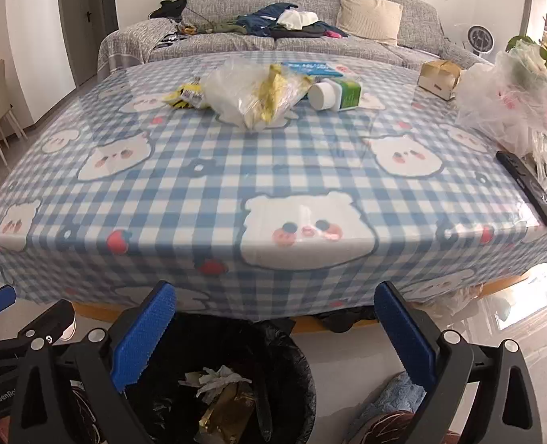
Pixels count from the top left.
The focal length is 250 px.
Report the depth value at the surface at (271, 11). I need it in centimetres. Digits only.
Answer: 99.0
From the camera's point of view, is the cardboard box at (438, 75) or the checked tablecloth at (271, 179) farther away?
Answer: cardboard box
What is the distance between the camera and the gold wrapper at (227, 416)? I need it in centimetres. Digits only.
Answer: 32.7
Of the surface at (321, 329) and the white-and-green tub at (336, 93), which one is farther from the camera?
Answer: surface at (321, 329)
